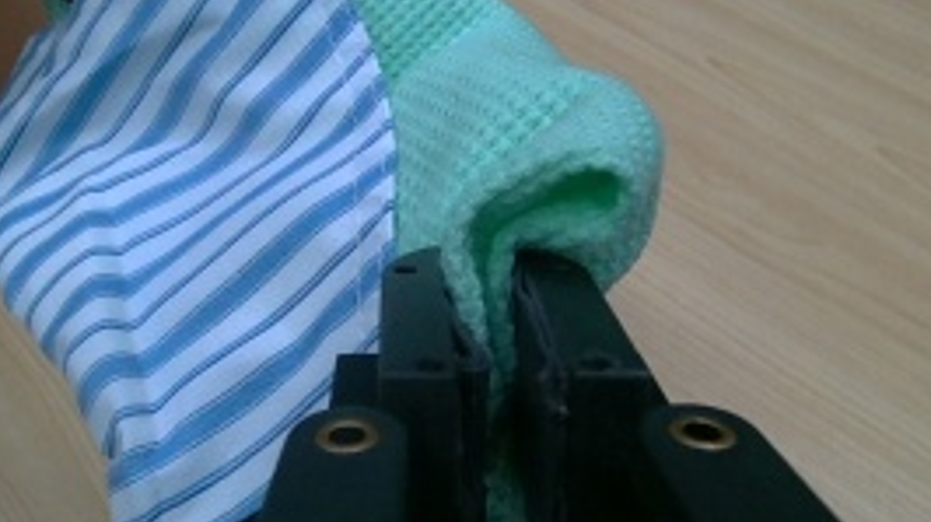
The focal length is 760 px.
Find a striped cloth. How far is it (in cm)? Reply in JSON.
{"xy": [166, 197], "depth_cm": 13.6}
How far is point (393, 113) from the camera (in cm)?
12.9
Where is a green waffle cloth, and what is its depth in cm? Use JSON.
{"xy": [526, 134], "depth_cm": 9.4}
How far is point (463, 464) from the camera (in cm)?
8.3
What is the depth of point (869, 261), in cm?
26.0
